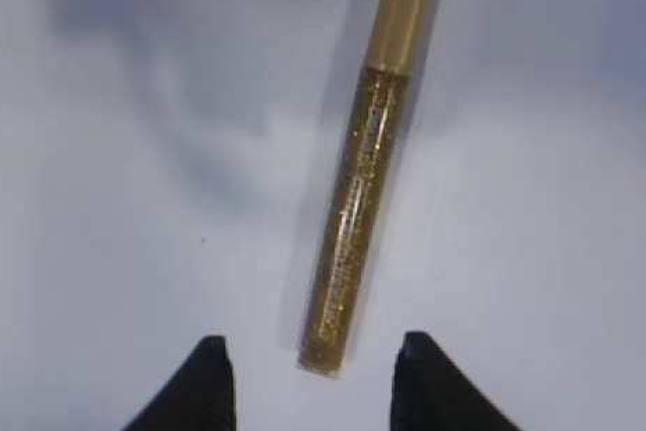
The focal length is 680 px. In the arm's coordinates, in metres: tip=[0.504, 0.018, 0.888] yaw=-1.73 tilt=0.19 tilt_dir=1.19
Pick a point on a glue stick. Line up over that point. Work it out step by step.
Glue stick: at (359, 198)
Spot straight below the gripper: (355, 192)
Error right in the picture ≈ 0.000 m
Error up in the picture ≈ -0.002 m
Picture right, in the arm's axes = (cos(yaw), sin(yaw)) = (cos(-1.73), sin(-1.73)) = (-0.159, -0.987)
Picture up, in the arm's axes = (-sin(yaw), cos(yaw)) = (0.987, -0.159)
Move = error right × picture right + error up × picture up = 0.000 × (-0.159, -0.987) + (-0.002) × (0.987, -0.159) = (-0.002, 0.000) m
Target = tip + move = (0.504, 0.018) + (-0.002, 0.000) = (0.502, 0.018) m
Distance to move = √((-0.002)² + 0.000²) = 0.002 m
Already lined up (within 0.02 m)? 0.002 < 0.02, so yes
